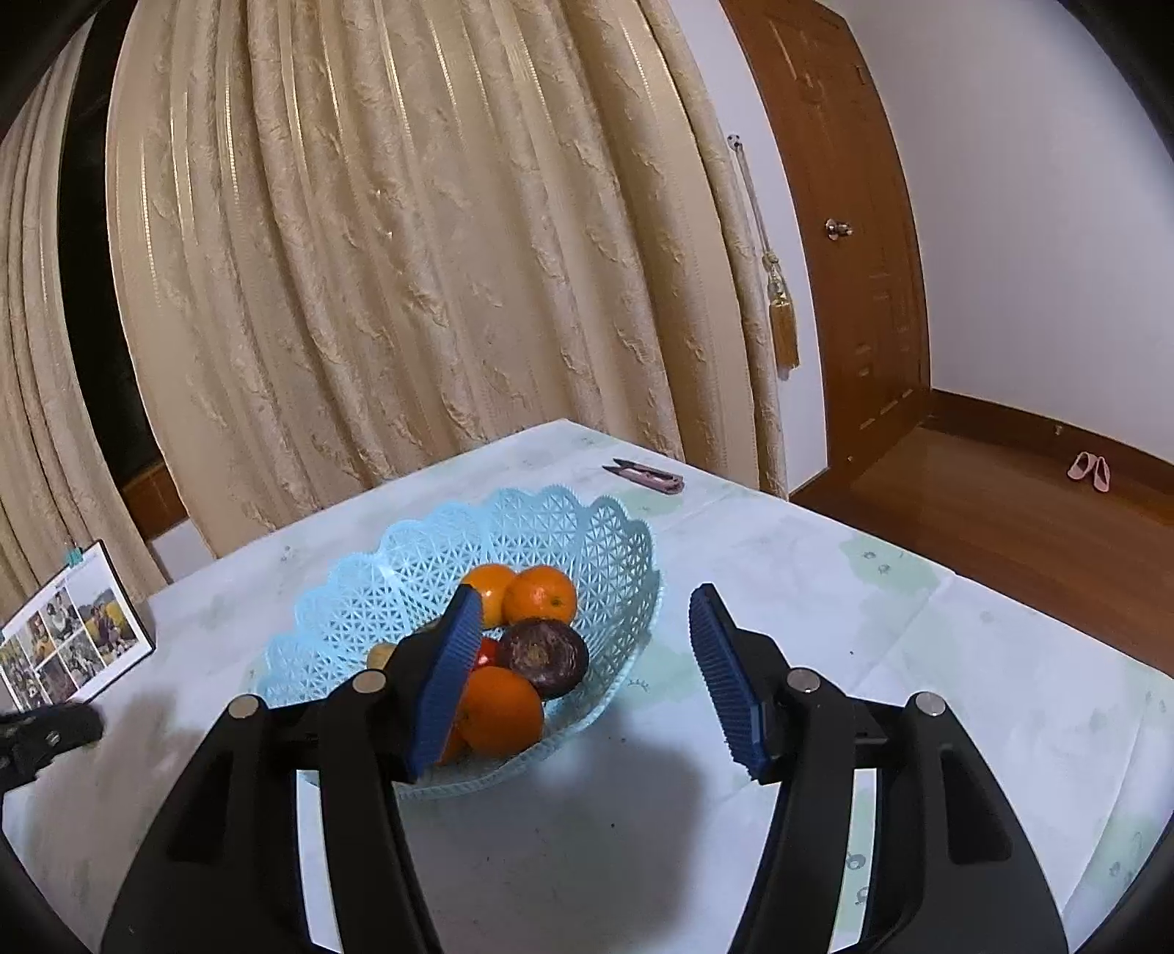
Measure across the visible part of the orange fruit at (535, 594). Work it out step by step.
Physical size: about 3.6 cm
Endpoints: (505, 595), (576, 594)
Apparent size = sqrt((576 - 505)^2 + (595 - 594)^2) = 71 px
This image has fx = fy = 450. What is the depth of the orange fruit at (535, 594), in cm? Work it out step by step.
Depth = focal length * physical size / apparent size = 450 * 3.6 / 71 = 22.8 cm
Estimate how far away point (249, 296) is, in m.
0.54
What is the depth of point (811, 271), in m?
1.13
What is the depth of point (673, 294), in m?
0.81
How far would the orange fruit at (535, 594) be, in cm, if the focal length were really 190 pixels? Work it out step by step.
Depth = focal length * physical size / apparent size = 190 * 3.6 / 71 = 9.6 cm
